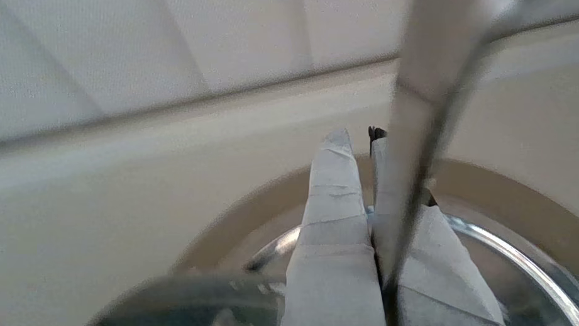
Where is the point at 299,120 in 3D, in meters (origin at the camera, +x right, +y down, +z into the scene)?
(0.008, -0.032, 0.308)

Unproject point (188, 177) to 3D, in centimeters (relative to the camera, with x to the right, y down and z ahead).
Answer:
(-7.1, 1.1, 30.1)

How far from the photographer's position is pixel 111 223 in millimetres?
292

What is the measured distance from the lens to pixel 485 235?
239 mm

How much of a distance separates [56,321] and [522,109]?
0.344 metres

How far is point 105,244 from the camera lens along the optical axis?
28.4 centimetres

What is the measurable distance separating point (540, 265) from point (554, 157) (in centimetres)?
8.4

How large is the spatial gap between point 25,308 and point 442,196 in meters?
0.274

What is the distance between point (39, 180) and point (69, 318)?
11.5 cm

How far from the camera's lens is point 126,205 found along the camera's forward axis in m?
0.297

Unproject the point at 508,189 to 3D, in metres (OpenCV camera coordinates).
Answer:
(0.144, 0.017, 0.252)

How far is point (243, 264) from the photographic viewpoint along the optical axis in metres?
0.251

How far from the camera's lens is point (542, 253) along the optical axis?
22.5 centimetres

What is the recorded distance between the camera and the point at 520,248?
0.230 metres

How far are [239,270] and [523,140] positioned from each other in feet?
0.701

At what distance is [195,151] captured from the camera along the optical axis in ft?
1.026

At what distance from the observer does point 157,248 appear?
0.903 feet

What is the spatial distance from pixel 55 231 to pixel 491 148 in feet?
1.017
